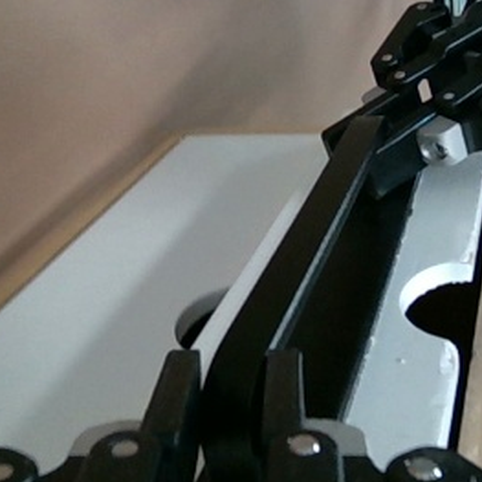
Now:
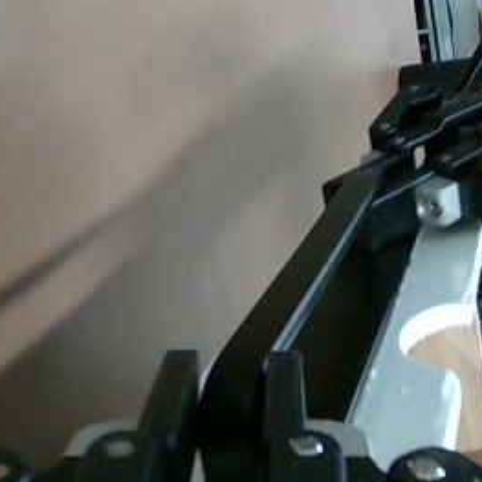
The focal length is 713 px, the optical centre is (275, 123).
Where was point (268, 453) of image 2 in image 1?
on the gripper
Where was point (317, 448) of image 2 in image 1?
on the gripper
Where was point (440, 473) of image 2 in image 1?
on the gripper
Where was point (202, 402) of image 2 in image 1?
on the gripper
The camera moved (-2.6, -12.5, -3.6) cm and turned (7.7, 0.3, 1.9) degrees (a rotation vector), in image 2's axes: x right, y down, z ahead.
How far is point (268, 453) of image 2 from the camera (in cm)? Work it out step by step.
Match in image 1: it moves with the camera, so can't triangulate
Estimated depth: about 12.0 cm
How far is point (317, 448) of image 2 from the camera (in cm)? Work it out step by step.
Match in image 1: it moves with the camera, so can't triangulate
Estimated depth: about 11.6 cm
